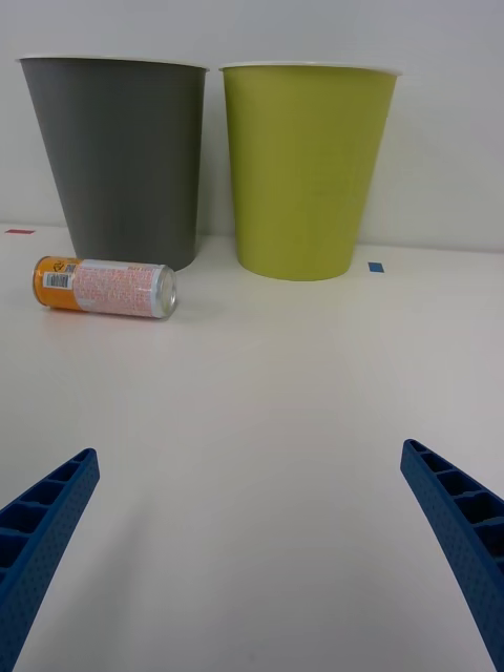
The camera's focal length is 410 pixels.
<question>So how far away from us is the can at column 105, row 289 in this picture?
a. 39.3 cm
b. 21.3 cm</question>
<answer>a</answer>
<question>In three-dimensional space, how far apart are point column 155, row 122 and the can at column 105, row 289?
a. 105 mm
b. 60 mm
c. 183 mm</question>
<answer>c</answer>
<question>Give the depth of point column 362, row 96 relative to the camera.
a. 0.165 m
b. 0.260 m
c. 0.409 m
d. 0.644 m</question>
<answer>c</answer>
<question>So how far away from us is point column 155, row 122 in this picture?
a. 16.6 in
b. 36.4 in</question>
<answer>a</answer>
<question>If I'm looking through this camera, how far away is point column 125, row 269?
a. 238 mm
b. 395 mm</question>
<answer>b</answer>
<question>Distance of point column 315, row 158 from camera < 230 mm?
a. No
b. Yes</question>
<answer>a</answer>
